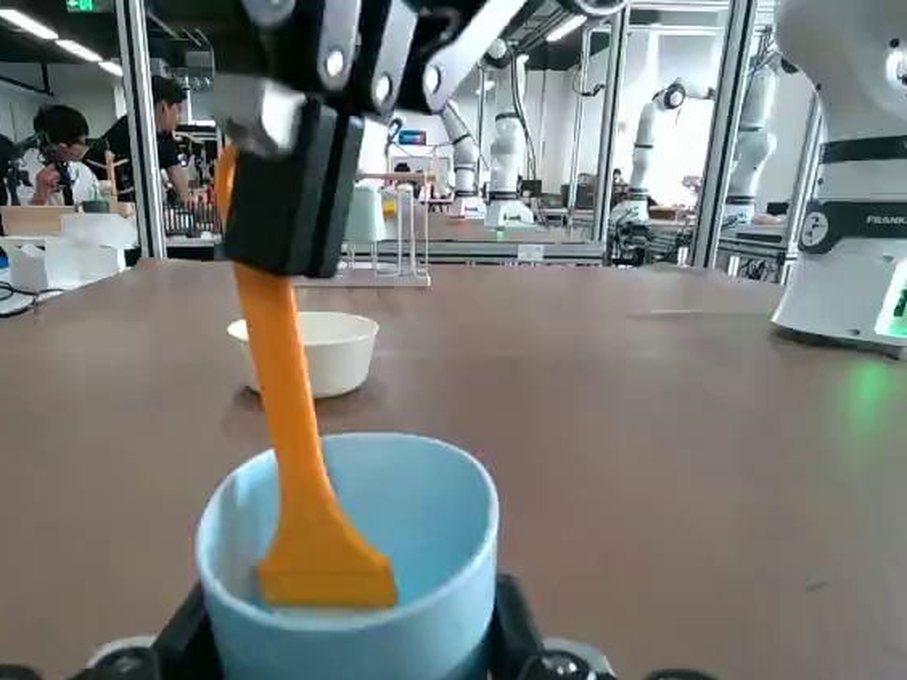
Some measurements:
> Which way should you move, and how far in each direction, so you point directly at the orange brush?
Left by 8 mm and up by 15 mm
